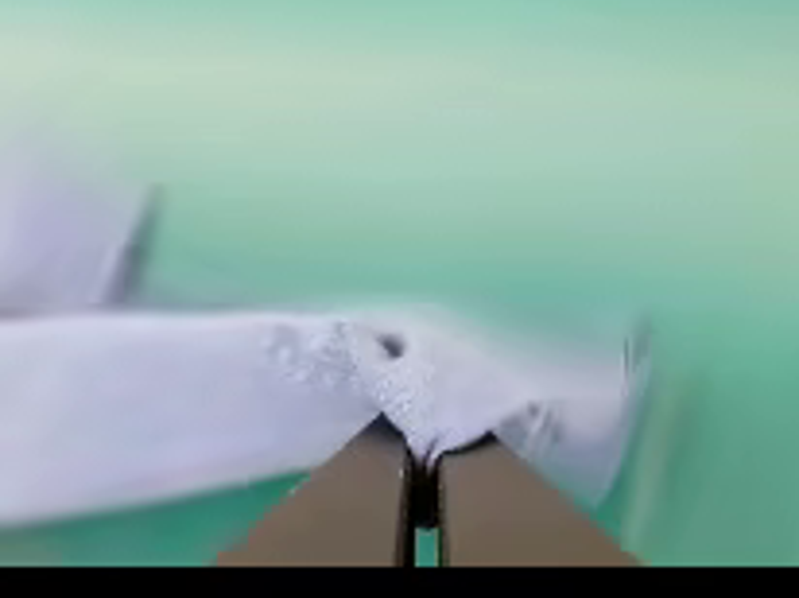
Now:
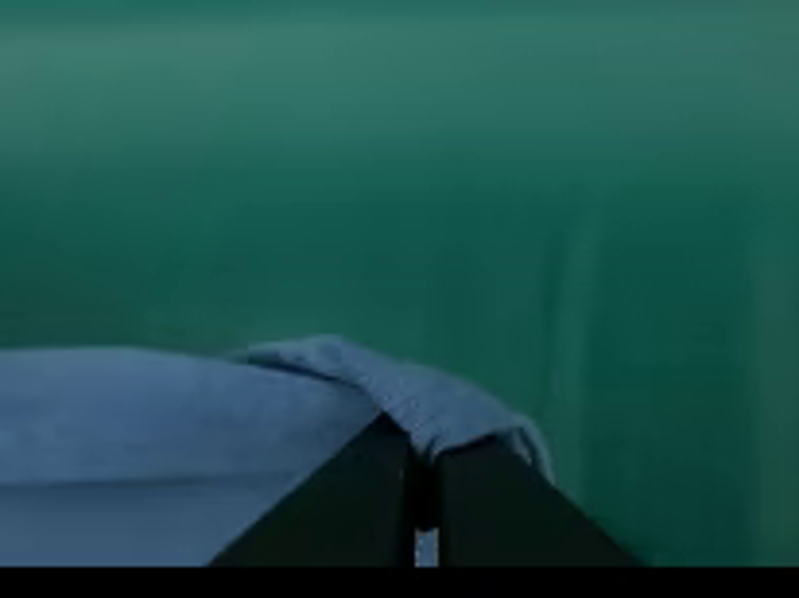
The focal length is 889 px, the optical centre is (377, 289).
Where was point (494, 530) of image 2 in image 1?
on the gripper
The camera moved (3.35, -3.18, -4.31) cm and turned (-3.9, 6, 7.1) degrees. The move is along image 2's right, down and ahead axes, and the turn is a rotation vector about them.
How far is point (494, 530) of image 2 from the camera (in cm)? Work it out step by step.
Same point in image 1: it moves with the camera, so can't triangulate
Estimated depth ≈ 11.1 cm
